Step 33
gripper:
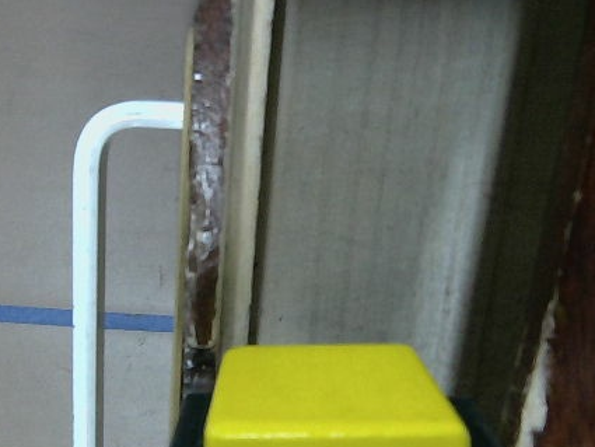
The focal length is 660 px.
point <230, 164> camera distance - 157 millimeters
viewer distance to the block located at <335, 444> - 125 millimeters
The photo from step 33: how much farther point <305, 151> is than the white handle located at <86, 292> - 30 millimeters
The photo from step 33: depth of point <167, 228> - 358 millimeters
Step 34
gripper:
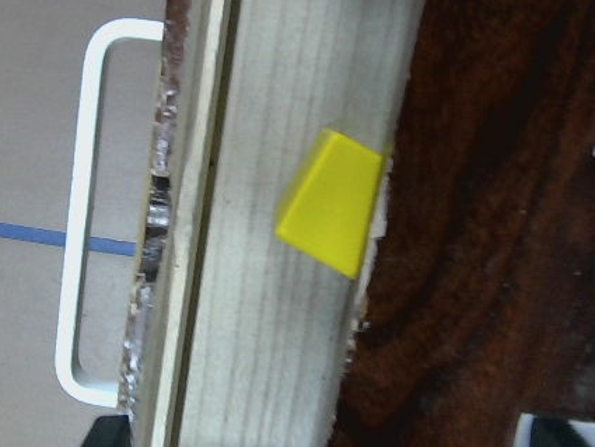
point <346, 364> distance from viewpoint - 242 millimeters
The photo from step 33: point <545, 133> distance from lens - 221 millimeters
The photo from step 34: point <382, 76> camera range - 302 millimeters
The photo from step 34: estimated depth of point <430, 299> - 239 millimeters
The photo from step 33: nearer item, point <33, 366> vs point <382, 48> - Point <382, 48>
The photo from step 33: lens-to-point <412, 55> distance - 213 millimeters
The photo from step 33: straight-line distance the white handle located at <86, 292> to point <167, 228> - 170 millimeters
